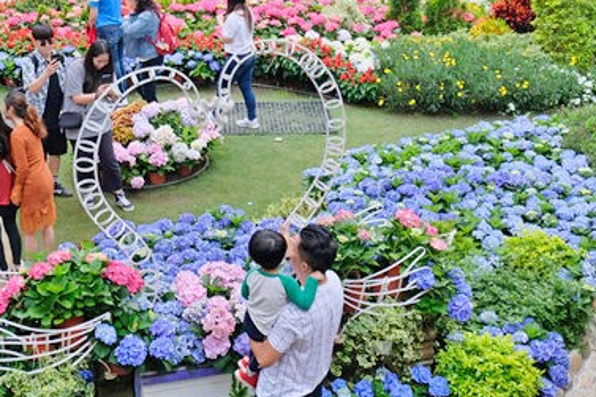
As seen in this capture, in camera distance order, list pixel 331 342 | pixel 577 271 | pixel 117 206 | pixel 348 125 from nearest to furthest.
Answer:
pixel 331 342
pixel 577 271
pixel 117 206
pixel 348 125

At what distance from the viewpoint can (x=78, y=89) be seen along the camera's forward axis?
7333 millimetres

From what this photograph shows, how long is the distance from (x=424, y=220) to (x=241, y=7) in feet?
10.1

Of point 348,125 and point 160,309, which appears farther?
point 348,125

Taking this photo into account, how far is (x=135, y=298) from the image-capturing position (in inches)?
206

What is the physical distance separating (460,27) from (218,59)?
3367mm

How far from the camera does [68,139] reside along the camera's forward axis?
7.64m

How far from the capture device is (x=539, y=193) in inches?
311

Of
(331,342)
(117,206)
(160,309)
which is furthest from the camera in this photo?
(117,206)

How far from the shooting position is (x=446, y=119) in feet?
33.5

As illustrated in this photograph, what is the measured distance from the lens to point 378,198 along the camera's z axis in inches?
300

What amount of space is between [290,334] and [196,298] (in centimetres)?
135

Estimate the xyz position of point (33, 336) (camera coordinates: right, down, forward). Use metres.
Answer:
(-1.40, 0.73, 4.90)

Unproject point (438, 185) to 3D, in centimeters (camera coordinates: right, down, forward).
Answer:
(115, -11, 779)

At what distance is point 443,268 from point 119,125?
3.76m

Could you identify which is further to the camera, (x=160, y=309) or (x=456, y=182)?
(x=456, y=182)

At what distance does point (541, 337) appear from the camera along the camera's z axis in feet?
19.7

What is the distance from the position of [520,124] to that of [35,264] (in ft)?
18.4

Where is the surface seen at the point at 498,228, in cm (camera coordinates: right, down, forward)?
(153, 22, 729)

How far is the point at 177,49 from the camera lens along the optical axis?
10.9m

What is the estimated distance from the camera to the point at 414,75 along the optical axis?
33.5 feet

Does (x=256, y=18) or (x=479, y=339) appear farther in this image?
(x=256, y=18)

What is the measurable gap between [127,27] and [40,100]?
1.44 metres
